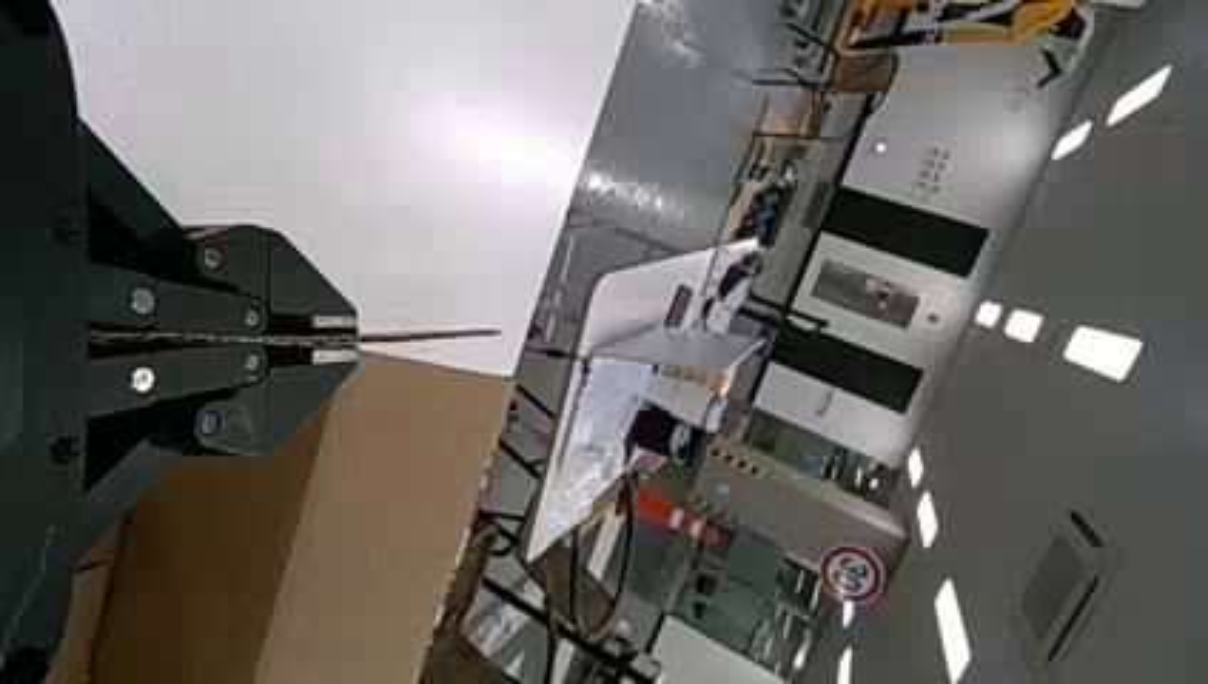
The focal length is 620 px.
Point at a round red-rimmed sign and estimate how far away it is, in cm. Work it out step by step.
Location: (853, 568)
Opposite edges: (821, 574), (884, 574)
Apparent size = 884 − 821 = 63 px
True size ≈ 43.1 cm
Depth = focal length × true size / apparent size = 620 × 43.1 / 63 = 424.2 cm
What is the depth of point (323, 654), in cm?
25.7
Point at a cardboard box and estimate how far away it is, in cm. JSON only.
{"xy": [292, 548], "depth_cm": 23.1}
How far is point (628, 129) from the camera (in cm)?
257.6
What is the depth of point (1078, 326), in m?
4.902
